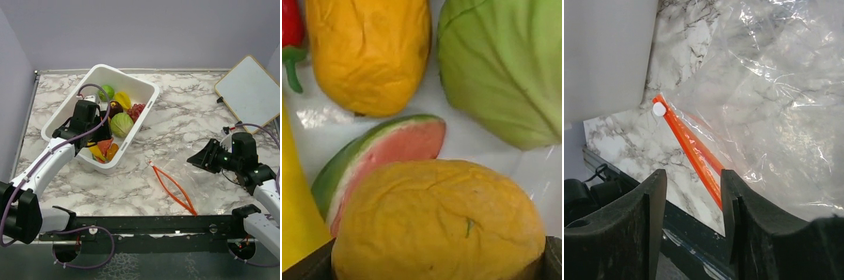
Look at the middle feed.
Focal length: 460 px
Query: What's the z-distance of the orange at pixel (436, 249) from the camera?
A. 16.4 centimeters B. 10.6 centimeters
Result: B
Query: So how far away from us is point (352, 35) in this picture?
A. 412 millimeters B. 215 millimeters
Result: B
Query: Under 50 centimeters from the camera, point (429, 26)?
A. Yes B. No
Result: A
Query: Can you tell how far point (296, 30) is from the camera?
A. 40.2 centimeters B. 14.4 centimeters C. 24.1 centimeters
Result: C
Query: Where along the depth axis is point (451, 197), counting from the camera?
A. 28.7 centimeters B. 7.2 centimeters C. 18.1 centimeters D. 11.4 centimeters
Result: D
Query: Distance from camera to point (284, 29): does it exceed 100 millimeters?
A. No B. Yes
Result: B
